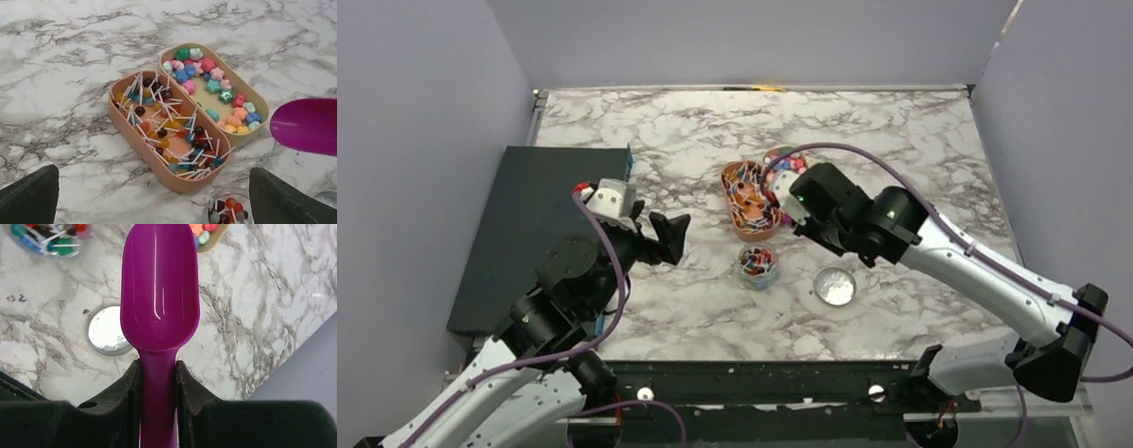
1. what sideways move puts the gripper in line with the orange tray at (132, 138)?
Around 4.3 cm left.
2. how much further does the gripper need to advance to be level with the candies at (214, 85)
The candies at (214, 85) is 34.4 cm ahead.
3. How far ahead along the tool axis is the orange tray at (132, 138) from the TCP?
Approximately 22.2 cm.
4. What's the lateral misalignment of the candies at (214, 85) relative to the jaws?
Roughly 7.9 cm right.
